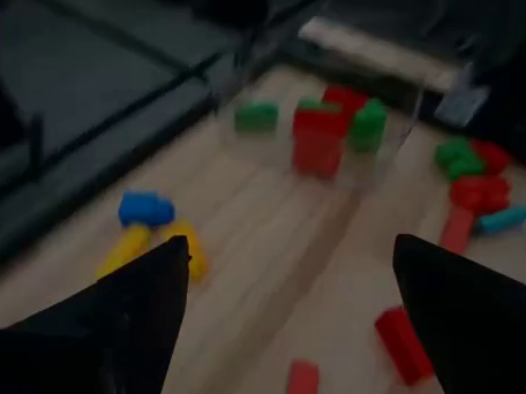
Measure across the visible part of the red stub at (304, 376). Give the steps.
Real span ≈ 2.6 cm
Opposite edges: (288, 376), (318, 376)
Span in pixels = 318 - 288 = 30 px
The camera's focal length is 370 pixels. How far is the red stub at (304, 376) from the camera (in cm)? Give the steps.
Distance from the camera = focal length · real span / span in pixels = 370 · 2.6 / 30 = 32.1 cm
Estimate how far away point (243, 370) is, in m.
0.342
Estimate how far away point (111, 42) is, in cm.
232.1
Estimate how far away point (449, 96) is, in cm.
59.3
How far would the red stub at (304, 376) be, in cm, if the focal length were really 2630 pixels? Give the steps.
Distance from the camera = focal length · real span / span in pixels = 2630 · 2.6 / 30 = 227.9 cm
